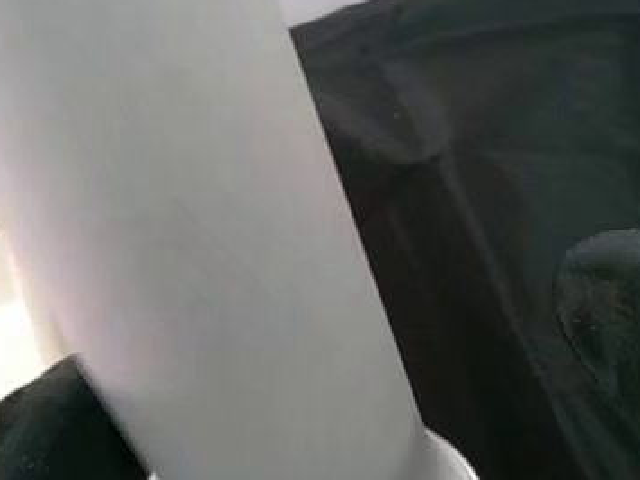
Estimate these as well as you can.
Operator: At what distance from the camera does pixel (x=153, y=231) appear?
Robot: 6.9 cm
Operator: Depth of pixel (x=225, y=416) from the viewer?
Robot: 7.9 cm
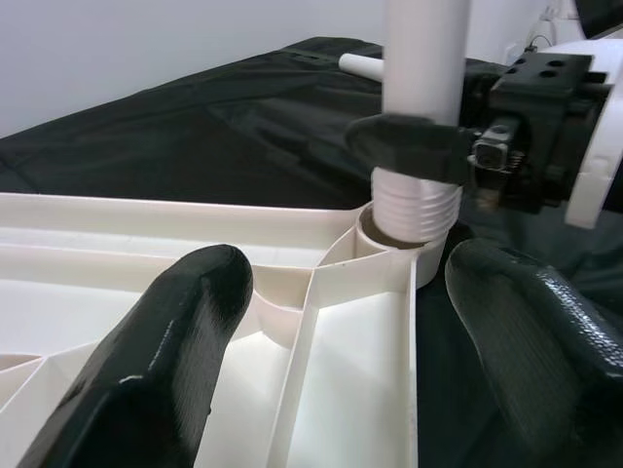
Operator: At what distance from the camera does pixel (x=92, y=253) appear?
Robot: 20.9 cm
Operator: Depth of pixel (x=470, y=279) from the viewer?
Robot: 8.0 cm
